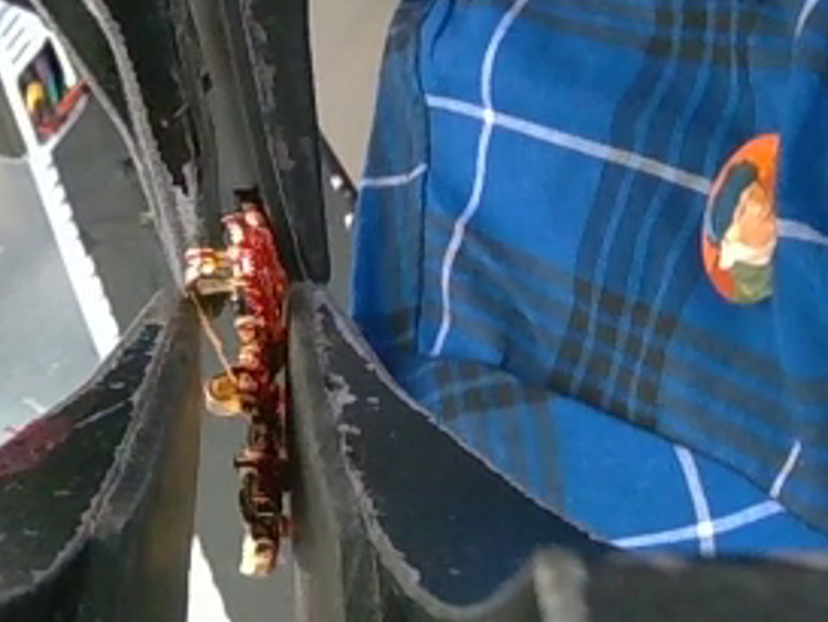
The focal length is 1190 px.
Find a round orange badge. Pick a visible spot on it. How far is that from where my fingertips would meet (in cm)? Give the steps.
Where the fingertips would meet: pixel (242, 305), depth ≈ 14.9 cm
Round orange badge: pixel (744, 219), depth ≈ 30.5 cm
Ahead = object depth − fingertip depth = 30.5 − 14.9 = 15.6 cm
Right of the fingertips ≈ 12.5 cm
Down from the fingertips ≈ -0.1 cm
Total distance = √(ahead² + right² + down²) = √(15.6² + 12.5² + (-0.1)²) = 20.0 cm
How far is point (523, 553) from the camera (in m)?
0.072
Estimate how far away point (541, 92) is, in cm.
35.9
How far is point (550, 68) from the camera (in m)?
0.359
